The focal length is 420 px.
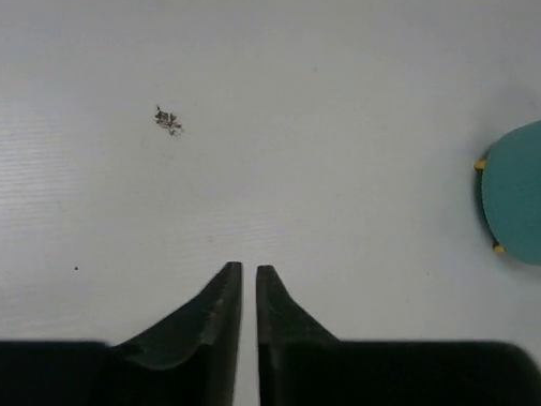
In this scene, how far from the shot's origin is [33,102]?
0.849ft

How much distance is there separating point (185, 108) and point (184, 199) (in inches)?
2.61

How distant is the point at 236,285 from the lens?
123mm

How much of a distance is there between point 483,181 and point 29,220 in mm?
396

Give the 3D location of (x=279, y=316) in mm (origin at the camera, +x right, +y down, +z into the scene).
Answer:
(2, 26, 93)

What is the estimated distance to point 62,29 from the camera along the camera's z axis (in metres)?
0.273

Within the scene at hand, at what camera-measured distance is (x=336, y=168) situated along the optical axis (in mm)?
358

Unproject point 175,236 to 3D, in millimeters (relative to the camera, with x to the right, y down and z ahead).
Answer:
(-66, 23, 287)

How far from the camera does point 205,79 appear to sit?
0.314m

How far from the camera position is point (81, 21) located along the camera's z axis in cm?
27.9

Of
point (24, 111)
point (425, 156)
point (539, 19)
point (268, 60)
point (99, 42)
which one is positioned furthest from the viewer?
point (539, 19)

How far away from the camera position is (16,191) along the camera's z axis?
24.8 centimetres

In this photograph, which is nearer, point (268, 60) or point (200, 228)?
point (200, 228)

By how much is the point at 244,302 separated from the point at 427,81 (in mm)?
286

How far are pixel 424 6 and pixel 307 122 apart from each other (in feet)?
0.660

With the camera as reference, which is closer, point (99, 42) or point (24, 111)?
point (24, 111)

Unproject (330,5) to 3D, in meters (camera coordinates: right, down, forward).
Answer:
(0.053, -0.174, 0.378)

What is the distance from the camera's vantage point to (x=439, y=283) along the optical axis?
1.295ft

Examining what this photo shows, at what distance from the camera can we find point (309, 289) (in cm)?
33.0

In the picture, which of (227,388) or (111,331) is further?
(111,331)

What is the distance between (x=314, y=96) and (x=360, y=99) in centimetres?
4.9

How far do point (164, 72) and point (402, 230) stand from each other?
0.794ft

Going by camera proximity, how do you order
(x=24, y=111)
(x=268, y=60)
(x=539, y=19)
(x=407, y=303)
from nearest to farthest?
(x=24, y=111), (x=268, y=60), (x=407, y=303), (x=539, y=19)
